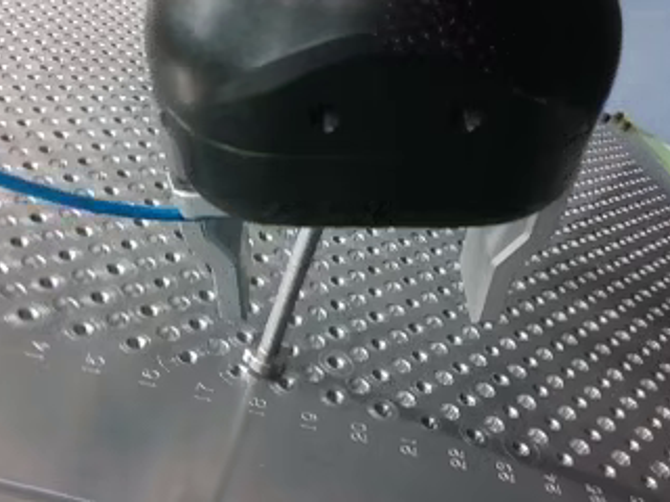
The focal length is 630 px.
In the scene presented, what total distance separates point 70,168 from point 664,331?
355mm

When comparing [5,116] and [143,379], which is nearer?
[143,379]

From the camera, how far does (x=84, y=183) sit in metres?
0.32

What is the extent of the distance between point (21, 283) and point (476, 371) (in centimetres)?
19.9

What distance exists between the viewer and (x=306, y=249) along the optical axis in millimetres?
223

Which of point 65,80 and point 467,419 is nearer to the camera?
point 467,419

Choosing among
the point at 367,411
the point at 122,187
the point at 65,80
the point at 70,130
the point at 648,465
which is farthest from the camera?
the point at 65,80

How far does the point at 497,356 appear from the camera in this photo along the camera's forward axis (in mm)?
312

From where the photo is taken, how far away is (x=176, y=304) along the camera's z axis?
0.27m

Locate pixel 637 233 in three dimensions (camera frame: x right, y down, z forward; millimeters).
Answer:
(240, -14, 519)

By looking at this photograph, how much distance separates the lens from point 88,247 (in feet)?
0.90

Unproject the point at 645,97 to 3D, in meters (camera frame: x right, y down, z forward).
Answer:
(0.417, -0.206, 0.882)

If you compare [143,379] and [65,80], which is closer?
[143,379]

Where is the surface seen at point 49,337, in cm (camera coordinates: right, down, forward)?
(-10.3, 3.1, 22.6)

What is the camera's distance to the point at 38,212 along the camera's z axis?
0.927 ft

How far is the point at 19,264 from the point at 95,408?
0.08 metres

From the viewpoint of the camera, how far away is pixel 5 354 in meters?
0.21

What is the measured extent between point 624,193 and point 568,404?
35.7 centimetres

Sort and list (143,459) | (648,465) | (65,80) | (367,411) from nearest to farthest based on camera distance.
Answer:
(143,459)
(367,411)
(648,465)
(65,80)

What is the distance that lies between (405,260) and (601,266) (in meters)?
0.16

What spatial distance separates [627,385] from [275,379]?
0.19 meters

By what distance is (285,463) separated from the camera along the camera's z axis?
0.22m

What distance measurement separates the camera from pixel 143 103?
16.17 inches
